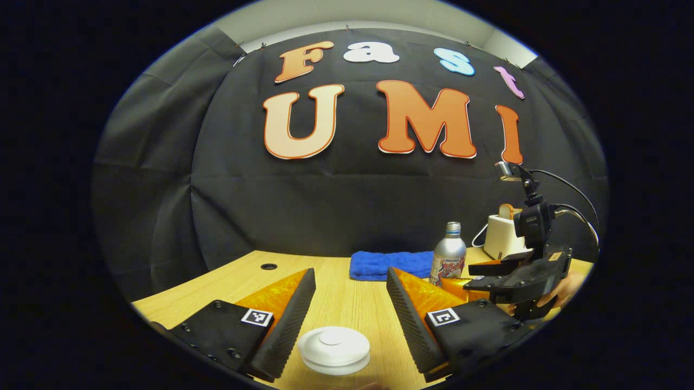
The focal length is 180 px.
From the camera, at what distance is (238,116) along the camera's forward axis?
0.532 m

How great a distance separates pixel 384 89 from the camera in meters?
0.498

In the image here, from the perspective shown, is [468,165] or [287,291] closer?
[287,291]

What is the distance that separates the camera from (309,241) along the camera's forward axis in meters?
0.620

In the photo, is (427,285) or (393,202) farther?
(393,202)

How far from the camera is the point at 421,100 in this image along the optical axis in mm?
486

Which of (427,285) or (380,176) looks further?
(380,176)

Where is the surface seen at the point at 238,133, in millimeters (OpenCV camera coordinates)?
(-434, -298, 545)

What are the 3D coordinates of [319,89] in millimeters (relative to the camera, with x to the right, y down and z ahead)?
(-108, -476, 532)

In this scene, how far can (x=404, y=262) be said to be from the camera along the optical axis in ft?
1.565

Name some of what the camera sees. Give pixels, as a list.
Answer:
- bottle [449, 260]

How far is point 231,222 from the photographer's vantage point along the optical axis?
0.588 metres

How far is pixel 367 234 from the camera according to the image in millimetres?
593

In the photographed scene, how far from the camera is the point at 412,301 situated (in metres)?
0.084

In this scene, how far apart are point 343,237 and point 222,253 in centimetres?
53.9

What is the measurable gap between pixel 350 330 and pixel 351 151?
0.551 meters

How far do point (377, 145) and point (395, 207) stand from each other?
239 millimetres

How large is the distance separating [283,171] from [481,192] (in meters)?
0.736
